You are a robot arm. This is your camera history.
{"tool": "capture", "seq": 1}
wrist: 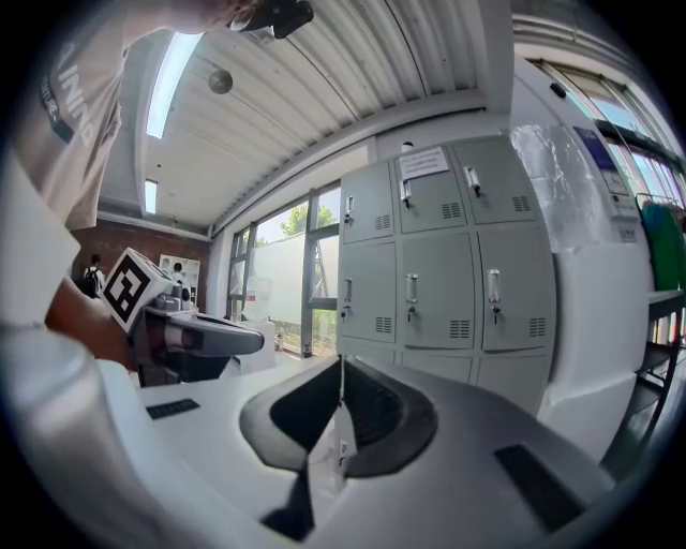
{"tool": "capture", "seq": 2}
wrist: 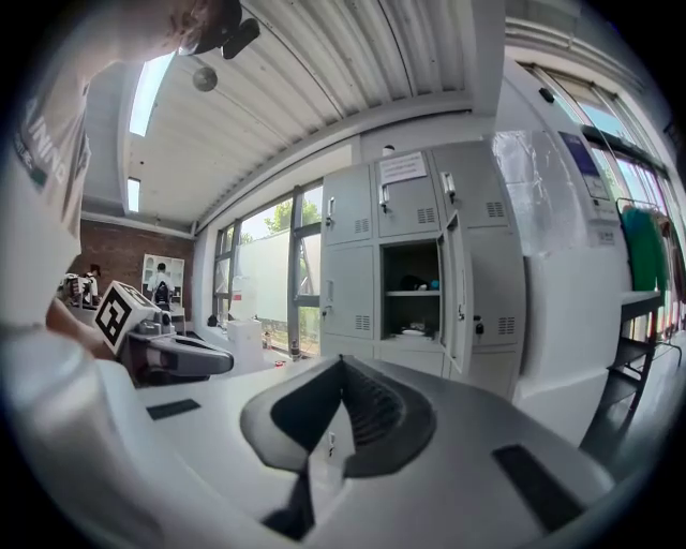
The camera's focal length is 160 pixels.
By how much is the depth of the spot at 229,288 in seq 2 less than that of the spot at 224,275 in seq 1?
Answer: 21.0 inches.
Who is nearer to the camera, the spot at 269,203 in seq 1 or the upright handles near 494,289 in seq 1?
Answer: The upright handles near 494,289 in seq 1.
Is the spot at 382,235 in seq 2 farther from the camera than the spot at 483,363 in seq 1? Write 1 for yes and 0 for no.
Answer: 1
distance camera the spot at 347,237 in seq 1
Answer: 31.3 inches.
